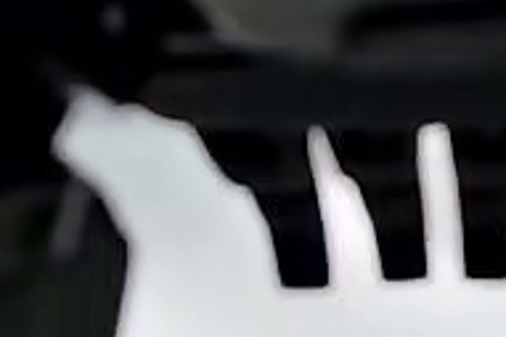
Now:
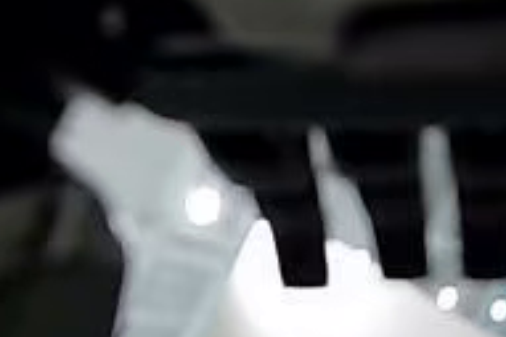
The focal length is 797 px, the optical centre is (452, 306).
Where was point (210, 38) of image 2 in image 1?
on the gripper
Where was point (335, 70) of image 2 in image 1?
on the gripper
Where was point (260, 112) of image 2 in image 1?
on the gripper
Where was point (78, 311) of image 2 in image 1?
on the gripper
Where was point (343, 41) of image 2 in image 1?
on the gripper
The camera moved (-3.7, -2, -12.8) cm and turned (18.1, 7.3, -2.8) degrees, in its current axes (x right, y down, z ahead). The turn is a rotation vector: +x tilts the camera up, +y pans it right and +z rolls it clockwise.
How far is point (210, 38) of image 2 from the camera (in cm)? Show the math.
Match in image 1: it moves with the camera, so can't triangulate
Depth by eye ≈ 6.1 cm
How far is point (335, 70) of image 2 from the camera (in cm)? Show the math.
Match in image 1: it moves with the camera, so can't triangulate
Depth by eye ≈ 6.6 cm
